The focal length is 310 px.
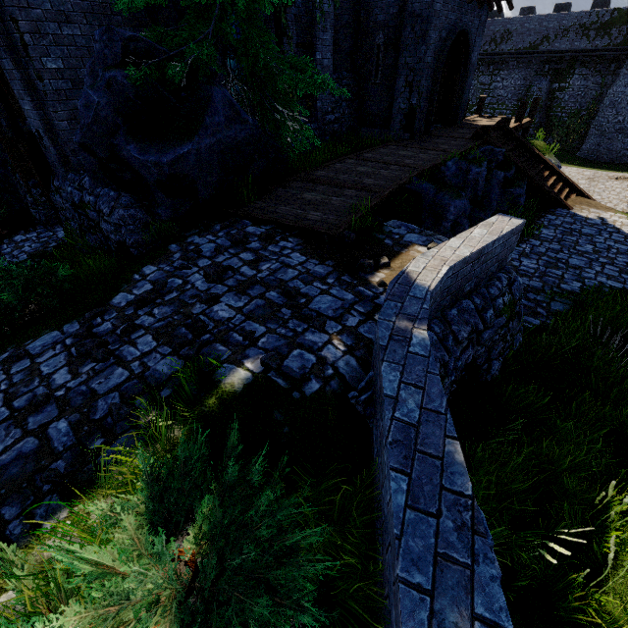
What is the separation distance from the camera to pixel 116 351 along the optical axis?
3791 mm

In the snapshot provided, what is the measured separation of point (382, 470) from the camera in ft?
7.50

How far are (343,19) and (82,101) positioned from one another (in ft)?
38.8

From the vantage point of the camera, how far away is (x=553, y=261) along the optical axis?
9219mm

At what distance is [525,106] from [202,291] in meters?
20.1

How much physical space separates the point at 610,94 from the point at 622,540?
36879 millimetres

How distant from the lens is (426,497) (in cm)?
184

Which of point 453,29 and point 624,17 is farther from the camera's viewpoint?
point 624,17

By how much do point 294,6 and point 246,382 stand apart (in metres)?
12.8

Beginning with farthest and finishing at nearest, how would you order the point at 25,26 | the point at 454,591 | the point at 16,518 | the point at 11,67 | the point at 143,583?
the point at 11,67, the point at 25,26, the point at 16,518, the point at 454,591, the point at 143,583

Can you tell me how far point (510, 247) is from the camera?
520 centimetres

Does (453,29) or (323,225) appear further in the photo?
(453,29)

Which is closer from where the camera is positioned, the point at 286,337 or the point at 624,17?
the point at 286,337

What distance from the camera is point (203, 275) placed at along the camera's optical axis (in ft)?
16.6

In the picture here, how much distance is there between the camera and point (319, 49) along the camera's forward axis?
1159cm

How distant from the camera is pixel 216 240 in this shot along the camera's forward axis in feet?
19.9

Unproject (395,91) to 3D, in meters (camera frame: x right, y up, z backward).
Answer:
(3.41, 9.24, -13.05)

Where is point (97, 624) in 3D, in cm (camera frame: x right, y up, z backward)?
(-76, -109, -110)

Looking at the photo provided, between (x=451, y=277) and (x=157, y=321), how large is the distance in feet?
13.0

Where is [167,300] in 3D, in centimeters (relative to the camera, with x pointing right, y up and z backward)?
(-216, 20, -463)

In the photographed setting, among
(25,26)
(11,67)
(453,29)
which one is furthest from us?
(453,29)

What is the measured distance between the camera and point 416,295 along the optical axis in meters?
3.45

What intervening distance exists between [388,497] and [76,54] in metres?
10.2
